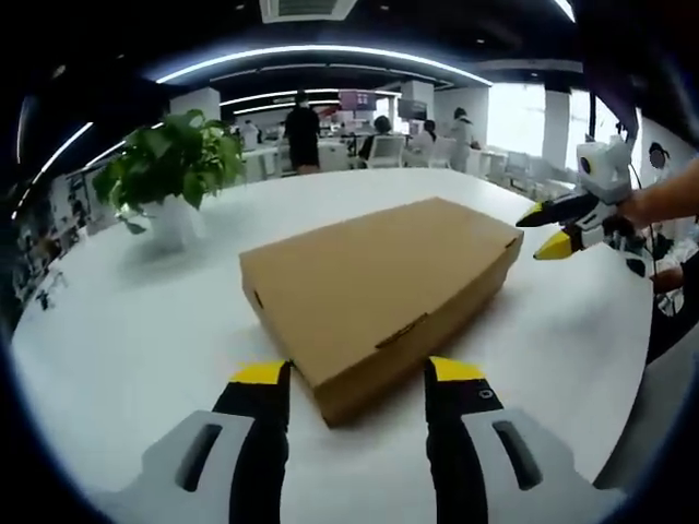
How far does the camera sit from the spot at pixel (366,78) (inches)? 188.6 inches.
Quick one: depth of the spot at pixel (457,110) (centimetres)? 291.1 centimetres.
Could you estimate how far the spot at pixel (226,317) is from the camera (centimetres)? 25.1 centimetres.
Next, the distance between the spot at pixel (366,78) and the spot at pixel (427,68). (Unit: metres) 1.736 metres.
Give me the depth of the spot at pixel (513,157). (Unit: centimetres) 353.3 centimetres.
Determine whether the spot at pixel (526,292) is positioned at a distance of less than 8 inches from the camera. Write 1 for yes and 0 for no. 0
